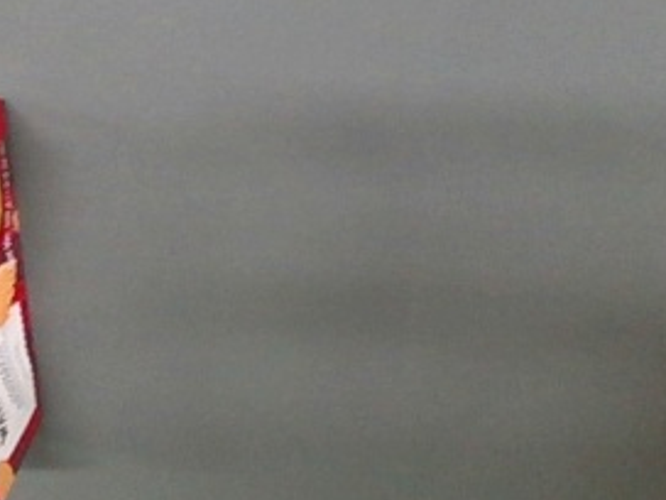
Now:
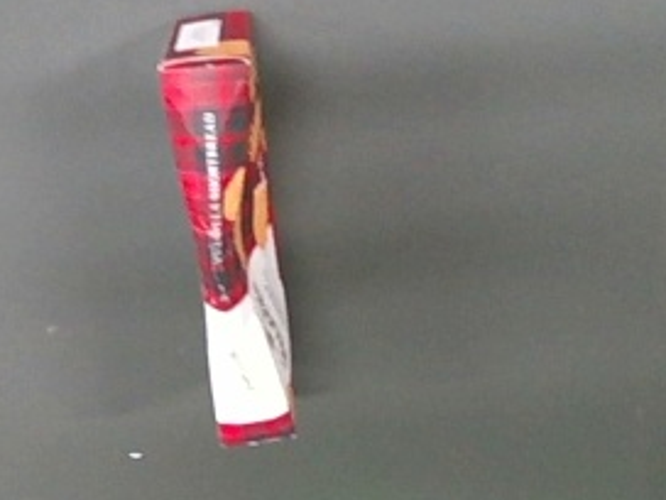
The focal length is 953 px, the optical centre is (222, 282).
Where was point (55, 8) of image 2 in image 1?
out of view
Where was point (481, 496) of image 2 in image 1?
out of view
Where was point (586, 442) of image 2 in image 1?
out of view
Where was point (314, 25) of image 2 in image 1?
[66, 119]
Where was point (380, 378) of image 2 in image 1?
[131, 461]
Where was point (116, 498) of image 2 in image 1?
out of view
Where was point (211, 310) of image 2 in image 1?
out of view
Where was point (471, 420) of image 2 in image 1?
out of view
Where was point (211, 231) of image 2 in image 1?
out of view
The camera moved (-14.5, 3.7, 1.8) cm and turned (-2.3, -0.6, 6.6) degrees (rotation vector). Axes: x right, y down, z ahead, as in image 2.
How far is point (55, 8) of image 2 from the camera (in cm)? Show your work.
Match in image 1: out of view, so can't triangulate
Depth by eye ≈ 51.6 cm
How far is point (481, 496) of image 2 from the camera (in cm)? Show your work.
Match in image 1: out of view, so can't triangulate
Depth by eye ≈ 66.7 cm
